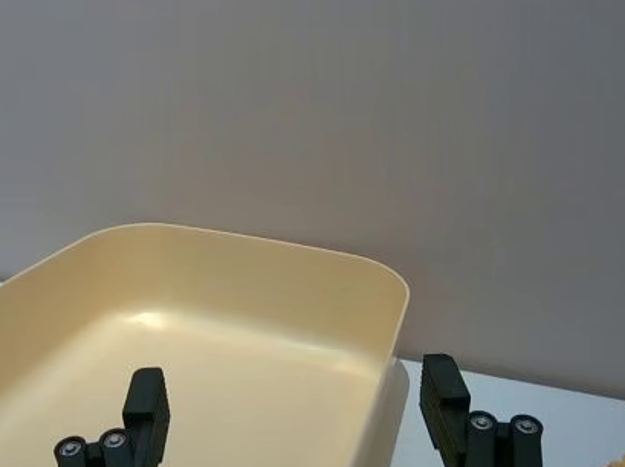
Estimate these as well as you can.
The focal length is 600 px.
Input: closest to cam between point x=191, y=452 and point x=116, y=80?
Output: Point x=191, y=452.
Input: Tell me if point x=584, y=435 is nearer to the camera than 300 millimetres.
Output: No.
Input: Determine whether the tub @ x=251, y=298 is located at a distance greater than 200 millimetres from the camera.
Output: Yes.
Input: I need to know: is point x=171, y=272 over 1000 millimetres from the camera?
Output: No.
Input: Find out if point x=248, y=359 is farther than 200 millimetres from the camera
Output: Yes.
